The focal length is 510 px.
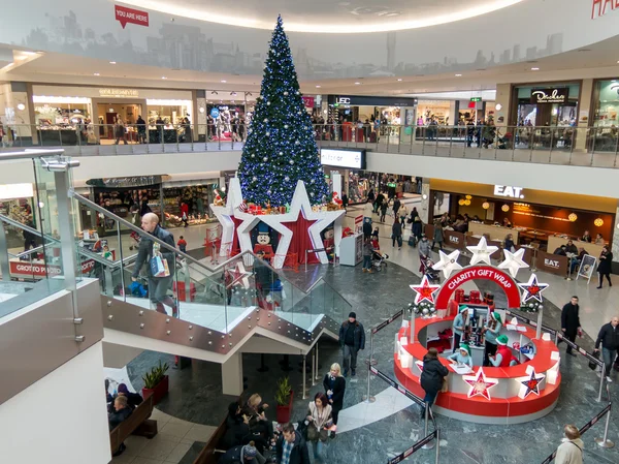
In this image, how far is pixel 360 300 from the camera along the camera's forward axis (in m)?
14.4

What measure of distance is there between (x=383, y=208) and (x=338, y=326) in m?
15.1

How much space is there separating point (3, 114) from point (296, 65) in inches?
479

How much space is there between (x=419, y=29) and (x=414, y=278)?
394 inches

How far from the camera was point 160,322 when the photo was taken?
571 centimetres

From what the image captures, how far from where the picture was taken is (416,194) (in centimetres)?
3491

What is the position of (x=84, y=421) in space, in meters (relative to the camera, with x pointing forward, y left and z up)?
(3.57, 1.59, -1.33)

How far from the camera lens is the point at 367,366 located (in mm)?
10141

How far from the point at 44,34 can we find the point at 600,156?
16.6 metres

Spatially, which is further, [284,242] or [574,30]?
[284,242]

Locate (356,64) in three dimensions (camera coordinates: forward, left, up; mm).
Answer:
(21438, -1992, 7092)

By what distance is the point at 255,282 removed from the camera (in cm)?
829

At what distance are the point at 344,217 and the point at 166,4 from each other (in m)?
10.0

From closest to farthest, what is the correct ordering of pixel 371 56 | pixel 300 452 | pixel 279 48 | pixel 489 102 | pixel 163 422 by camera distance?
1. pixel 300 452
2. pixel 163 422
3. pixel 279 48
4. pixel 371 56
5. pixel 489 102

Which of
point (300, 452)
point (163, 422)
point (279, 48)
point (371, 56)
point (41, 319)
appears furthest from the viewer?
point (371, 56)

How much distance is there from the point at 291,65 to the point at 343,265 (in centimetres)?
730

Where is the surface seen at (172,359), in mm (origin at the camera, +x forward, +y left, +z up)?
(11297, 3057, -2838)

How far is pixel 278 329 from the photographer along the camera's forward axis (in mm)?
8977

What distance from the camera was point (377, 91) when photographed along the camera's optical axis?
29125mm

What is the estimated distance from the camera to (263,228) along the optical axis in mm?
18297

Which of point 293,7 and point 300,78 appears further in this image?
point 300,78

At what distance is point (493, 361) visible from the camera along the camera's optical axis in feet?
31.6

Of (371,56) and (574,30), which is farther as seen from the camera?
(371,56)
